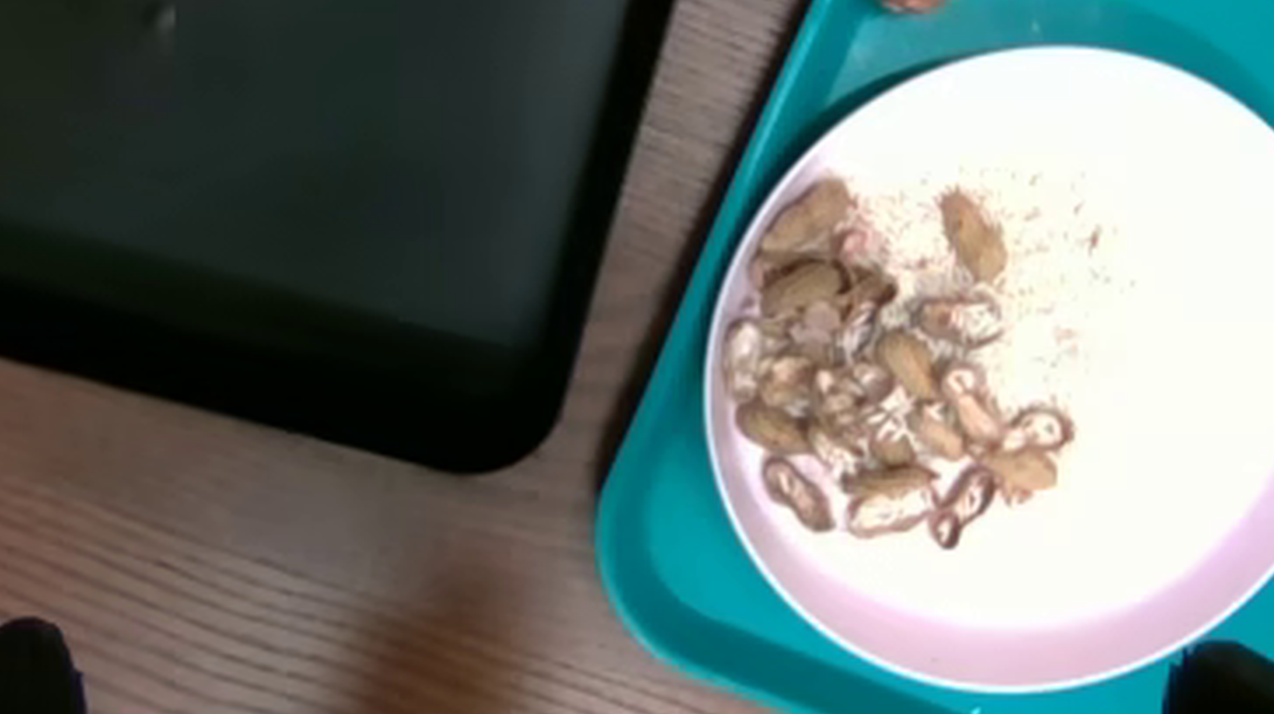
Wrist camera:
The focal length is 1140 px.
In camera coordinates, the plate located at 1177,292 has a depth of 33 centimeters.
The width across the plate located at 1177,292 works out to 19 centimeters.
